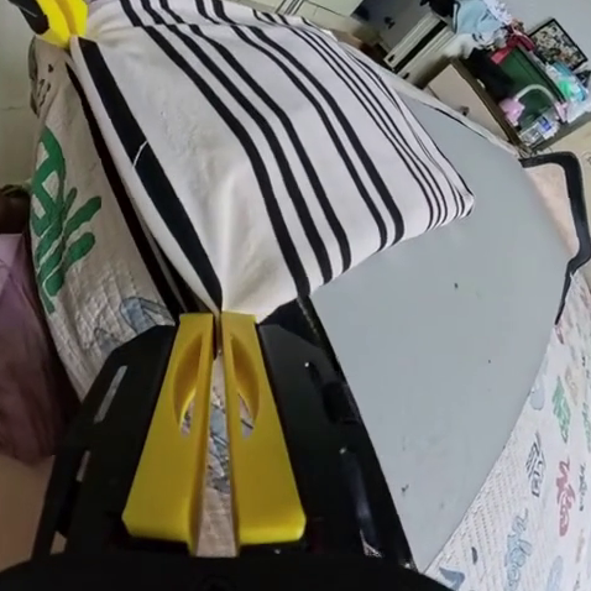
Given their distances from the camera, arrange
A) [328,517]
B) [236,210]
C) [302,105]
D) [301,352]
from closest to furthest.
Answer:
[328,517]
[301,352]
[236,210]
[302,105]

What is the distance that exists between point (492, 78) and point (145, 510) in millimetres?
2189

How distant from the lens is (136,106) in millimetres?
169

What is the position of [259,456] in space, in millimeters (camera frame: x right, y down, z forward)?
(-7, 34, 69)

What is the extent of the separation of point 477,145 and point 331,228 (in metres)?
0.789

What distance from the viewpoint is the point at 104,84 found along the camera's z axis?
0.551 ft

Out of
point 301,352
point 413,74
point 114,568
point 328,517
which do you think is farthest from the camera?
point 413,74

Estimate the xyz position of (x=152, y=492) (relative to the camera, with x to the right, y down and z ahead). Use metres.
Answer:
(-0.027, 0.039, 0.057)

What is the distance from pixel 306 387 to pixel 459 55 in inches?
87.92

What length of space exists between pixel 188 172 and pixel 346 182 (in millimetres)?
113

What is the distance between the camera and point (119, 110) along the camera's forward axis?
164 millimetres

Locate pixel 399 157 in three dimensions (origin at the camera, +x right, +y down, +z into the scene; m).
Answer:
(0.095, -0.121, 0.296)

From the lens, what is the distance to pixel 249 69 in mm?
230

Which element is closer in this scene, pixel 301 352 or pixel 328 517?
pixel 328 517

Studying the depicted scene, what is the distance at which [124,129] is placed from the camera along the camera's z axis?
0.524ft

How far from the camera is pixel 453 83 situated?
1.585 m

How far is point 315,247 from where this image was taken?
0.196m

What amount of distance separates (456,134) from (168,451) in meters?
0.793

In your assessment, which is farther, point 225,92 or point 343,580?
point 225,92

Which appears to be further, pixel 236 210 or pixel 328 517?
pixel 236 210

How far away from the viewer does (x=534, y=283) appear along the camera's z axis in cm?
58.9

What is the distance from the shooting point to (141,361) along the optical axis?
0.089 m
